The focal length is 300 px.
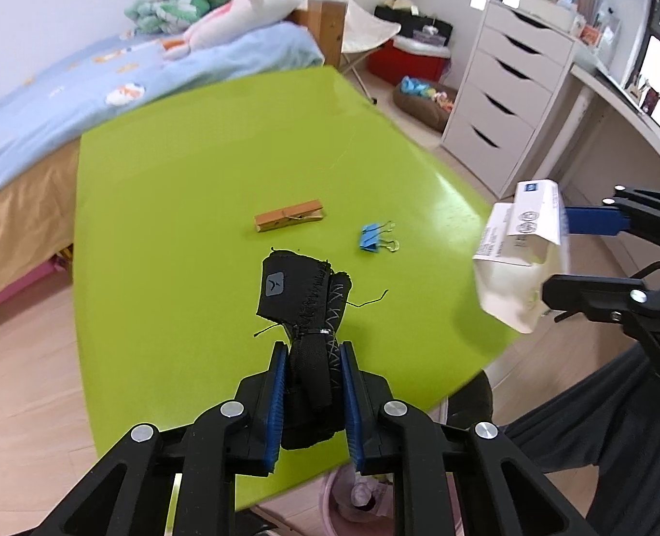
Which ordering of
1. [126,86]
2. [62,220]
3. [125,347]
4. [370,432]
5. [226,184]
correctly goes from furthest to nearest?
[62,220], [126,86], [226,184], [125,347], [370,432]

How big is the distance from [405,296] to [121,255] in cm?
25.7

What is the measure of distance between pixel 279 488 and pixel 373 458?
4.96 inches

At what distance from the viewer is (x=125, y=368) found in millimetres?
173

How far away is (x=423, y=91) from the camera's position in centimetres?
117.7

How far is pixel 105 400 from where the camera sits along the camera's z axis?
6.17 inches

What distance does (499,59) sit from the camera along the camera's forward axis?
2.222 feet

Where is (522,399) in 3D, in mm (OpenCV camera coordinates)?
(476, 311, 560)

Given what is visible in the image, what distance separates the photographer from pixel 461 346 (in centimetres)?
21.2

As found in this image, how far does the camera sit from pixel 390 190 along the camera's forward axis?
0.31 meters

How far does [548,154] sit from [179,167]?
103.4cm

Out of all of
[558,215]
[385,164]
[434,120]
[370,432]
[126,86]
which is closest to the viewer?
[370,432]

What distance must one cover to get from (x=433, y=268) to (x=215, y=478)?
240 mm

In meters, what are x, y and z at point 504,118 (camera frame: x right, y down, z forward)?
(0.598, -0.511, 0.791)

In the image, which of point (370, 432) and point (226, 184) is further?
point (226, 184)

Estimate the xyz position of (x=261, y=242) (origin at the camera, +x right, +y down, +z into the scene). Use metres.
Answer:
(-0.059, -0.022, 0.249)

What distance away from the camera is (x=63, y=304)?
0.56 metres

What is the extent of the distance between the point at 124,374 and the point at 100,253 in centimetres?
13.2

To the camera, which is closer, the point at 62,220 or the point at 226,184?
the point at 226,184

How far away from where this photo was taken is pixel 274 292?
0.12 metres

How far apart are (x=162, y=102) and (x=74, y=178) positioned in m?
0.24

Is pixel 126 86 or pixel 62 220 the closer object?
pixel 126 86

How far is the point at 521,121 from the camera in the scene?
73.6 centimetres
